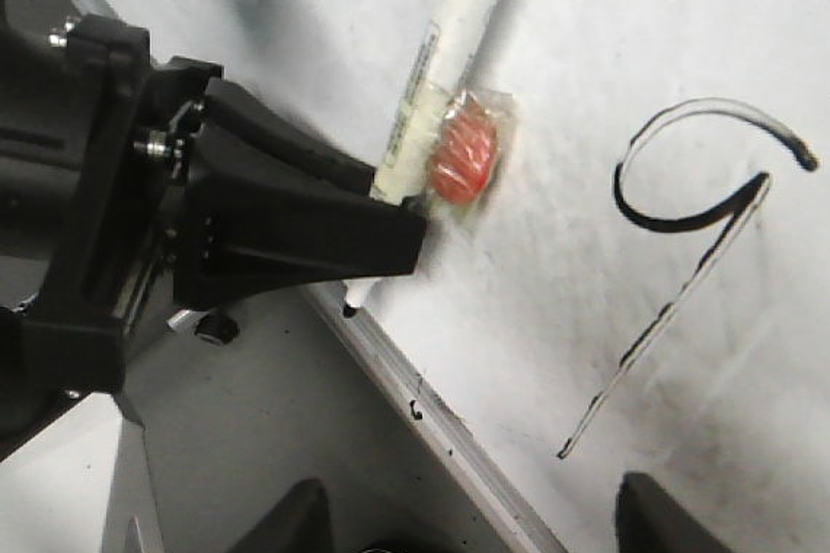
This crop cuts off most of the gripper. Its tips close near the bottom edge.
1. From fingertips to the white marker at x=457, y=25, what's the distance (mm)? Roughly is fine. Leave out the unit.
140
